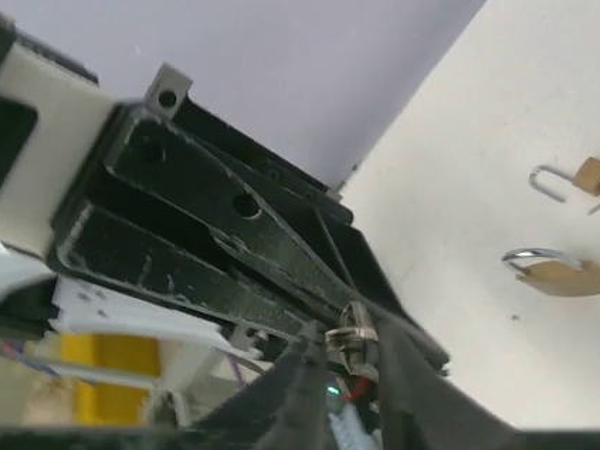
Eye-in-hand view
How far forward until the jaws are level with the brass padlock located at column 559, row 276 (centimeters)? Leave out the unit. 20
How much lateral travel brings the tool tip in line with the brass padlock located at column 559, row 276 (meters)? 0.16 right
